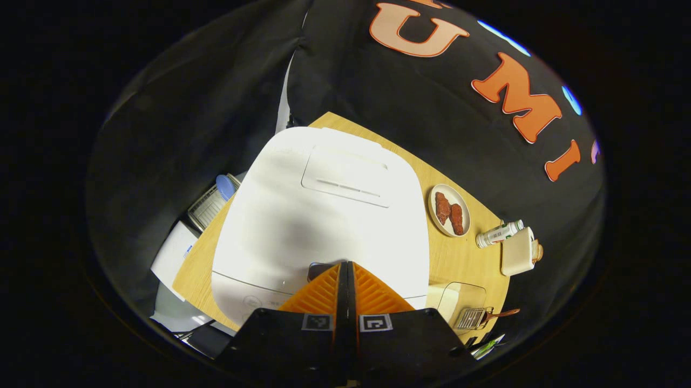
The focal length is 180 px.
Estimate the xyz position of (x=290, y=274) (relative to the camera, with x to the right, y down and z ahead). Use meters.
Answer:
(-0.051, 0.084, 0.141)

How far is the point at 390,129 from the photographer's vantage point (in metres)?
0.690

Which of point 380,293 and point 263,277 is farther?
point 263,277

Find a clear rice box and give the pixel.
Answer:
(459, 297)

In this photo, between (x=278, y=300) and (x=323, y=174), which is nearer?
(x=278, y=300)

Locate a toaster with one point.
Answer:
[517,250]

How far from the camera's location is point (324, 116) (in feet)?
1.994

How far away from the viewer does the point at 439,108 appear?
508mm

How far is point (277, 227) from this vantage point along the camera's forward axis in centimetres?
16.1

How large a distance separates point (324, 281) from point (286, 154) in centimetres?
17.7

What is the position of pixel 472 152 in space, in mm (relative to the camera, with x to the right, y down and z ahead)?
(532, -205, 558)

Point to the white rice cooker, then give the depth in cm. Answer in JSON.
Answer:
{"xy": [324, 215], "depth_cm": 18.5}

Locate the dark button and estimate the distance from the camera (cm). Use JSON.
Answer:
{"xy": [317, 268], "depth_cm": 15.1}

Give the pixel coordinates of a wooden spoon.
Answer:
(503, 312)

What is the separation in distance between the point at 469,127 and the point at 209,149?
110.5cm

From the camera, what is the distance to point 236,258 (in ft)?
0.428

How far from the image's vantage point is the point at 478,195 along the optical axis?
694 millimetres

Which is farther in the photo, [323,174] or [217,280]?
[323,174]

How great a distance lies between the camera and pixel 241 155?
861mm

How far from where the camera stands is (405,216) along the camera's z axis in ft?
0.717

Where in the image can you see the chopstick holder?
(471, 318)

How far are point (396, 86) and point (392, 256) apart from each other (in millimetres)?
667

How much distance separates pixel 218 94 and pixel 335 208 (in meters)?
0.651
